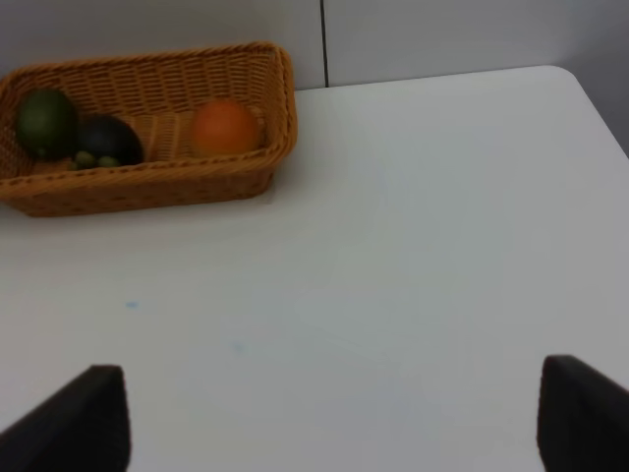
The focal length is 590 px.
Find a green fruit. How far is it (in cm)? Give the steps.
Location: (46, 123)
Opposite edges: (47, 88), (47, 158)
Size in the image = 158 - 88 = 70 px
Real size ≈ 6.9 cm
Distance from the camera = focal length × real size / size in the image = 590 × 6.9 / 70 = 58.2 cm
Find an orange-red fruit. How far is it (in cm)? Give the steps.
Location: (226, 128)
Opposite edges: (192, 128), (259, 125)
Size in the image = √((259 - 192)² + (128 - 125)²) = 67 px
Real size ≈ 6.3 cm
Distance from the camera = focal length × real size / size in the image = 590 × 6.3 / 67 = 55.5 cm
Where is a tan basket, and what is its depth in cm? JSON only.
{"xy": [155, 90], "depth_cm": 62.9}
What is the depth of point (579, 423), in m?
0.10
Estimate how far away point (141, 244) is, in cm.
52.6
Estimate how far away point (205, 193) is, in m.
0.54
